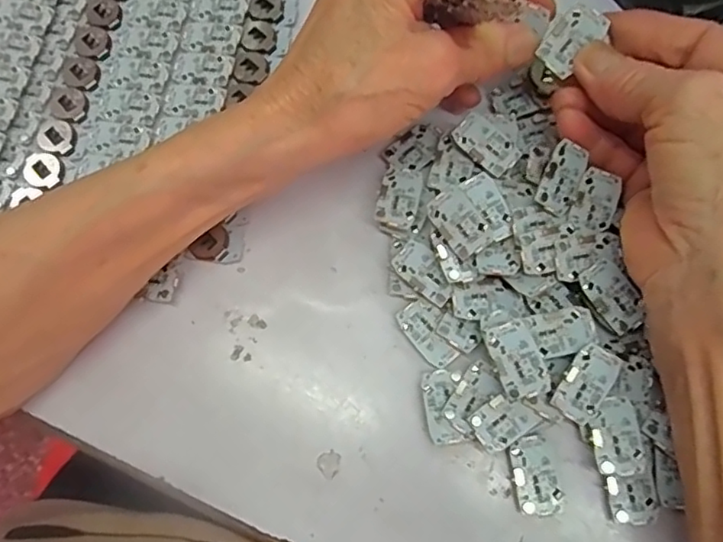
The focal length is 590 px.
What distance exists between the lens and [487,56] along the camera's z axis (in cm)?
23.4

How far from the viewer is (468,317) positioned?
246mm

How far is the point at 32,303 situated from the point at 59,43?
15.4 cm

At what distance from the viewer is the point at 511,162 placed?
0.853 feet

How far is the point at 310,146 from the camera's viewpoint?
0.731 ft

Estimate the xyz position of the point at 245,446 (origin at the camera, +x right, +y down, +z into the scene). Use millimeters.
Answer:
(-48, 73, 247)

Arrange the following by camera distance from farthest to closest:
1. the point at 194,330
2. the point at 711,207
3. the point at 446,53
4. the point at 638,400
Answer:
the point at 194,330, the point at 638,400, the point at 446,53, the point at 711,207

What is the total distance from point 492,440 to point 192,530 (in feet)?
0.779

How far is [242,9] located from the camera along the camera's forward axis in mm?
300

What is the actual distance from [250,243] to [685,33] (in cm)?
19.9

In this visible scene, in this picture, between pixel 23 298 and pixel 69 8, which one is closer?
pixel 23 298

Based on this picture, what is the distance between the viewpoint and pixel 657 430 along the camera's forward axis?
0.231 metres

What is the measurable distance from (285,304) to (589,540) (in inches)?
6.11

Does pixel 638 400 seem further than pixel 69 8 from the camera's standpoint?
No

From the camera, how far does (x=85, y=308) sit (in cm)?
23.5

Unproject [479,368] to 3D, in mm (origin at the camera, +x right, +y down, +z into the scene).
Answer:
(48, 40, 243)

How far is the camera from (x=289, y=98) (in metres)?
0.218

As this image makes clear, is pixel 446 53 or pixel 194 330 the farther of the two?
pixel 194 330

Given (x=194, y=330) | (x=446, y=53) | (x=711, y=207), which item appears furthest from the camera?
(x=194, y=330)

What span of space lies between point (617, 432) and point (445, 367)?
70mm

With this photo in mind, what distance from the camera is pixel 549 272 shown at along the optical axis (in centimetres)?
24.1

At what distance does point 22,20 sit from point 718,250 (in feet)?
1.073

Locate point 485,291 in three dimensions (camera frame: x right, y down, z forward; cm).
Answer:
(5.2, 0.9, 25.0)
